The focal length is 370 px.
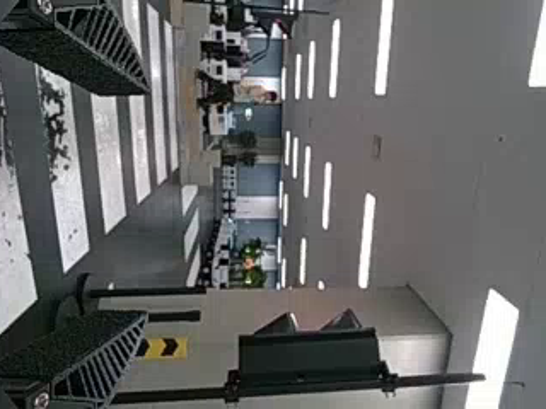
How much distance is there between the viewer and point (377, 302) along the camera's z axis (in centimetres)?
307.6

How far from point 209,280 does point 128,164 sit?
18.919ft

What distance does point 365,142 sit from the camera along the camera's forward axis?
15.026ft

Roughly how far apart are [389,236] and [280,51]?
1210.7cm

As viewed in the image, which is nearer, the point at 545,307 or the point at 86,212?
the point at 545,307

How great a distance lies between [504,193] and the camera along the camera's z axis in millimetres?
2091

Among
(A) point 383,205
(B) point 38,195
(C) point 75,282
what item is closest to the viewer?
(B) point 38,195

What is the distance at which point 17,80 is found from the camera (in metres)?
1.996

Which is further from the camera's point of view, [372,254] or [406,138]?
[372,254]

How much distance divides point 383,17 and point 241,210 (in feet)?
38.791

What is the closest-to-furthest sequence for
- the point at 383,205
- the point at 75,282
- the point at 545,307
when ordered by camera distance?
the point at 545,307 → the point at 75,282 → the point at 383,205

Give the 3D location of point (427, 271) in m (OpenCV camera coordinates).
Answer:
(1.277, 0.557, 2.999)

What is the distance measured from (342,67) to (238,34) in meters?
4.625

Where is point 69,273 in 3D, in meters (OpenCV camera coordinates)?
(-1.382, 0.470, 2.562)

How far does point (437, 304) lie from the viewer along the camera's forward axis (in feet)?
9.306

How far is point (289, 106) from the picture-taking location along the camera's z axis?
12.281 metres

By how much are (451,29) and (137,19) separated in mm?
3186

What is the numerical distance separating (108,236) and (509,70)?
3211mm

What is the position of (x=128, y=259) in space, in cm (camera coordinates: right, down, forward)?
(-146.1, 56.5, 382.3)

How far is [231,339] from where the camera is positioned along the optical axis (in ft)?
8.583

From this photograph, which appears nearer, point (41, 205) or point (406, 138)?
point (41, 205)

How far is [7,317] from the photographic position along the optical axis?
1922mm

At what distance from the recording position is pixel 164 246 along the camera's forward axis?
5424 millimetres
